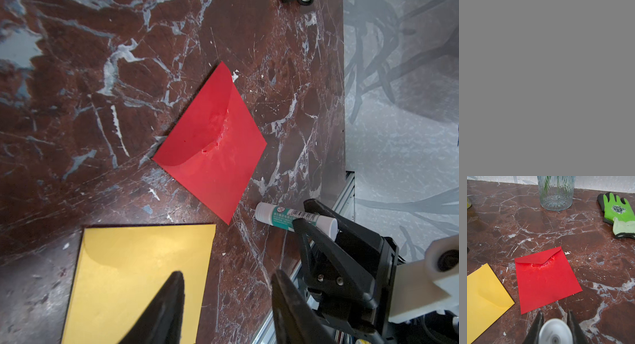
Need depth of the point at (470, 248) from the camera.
0.240 m or so.
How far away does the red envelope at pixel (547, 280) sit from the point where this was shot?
0.180 m or so.
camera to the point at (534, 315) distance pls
Around 0.150 m.
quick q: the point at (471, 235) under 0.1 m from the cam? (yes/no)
no
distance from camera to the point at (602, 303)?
Looks like 0.157 m.
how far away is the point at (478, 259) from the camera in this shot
The depth is 0.221 m.
